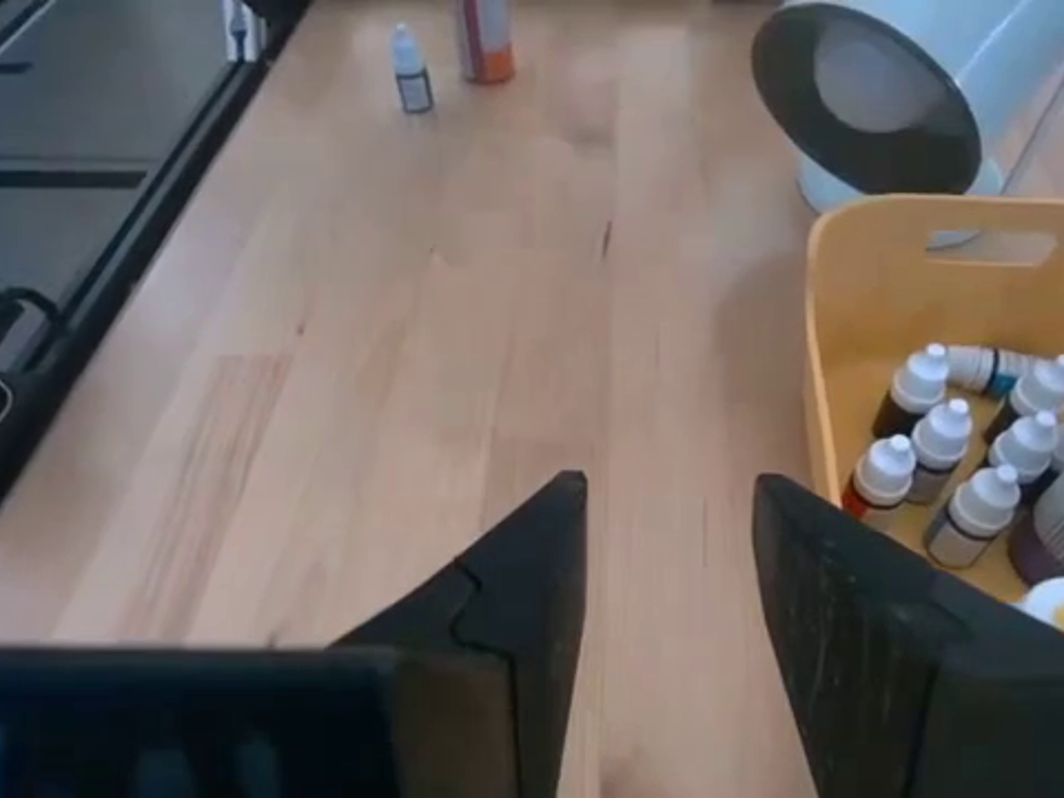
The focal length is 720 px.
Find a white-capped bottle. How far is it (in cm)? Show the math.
Position in the image: (881, 477)
Opposite edges: (859, 465), (905, 491)
Span in pixels = √((905 − 859)² + (491 − 465)²) = 53 px
Actual span ≈ 1.6 cm
Depth = focal length × actual span / span in pixels = 720 × 1.6 / 53 = 21.7 cm
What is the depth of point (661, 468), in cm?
27.7
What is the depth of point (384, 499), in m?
0.269
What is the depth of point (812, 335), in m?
0.246
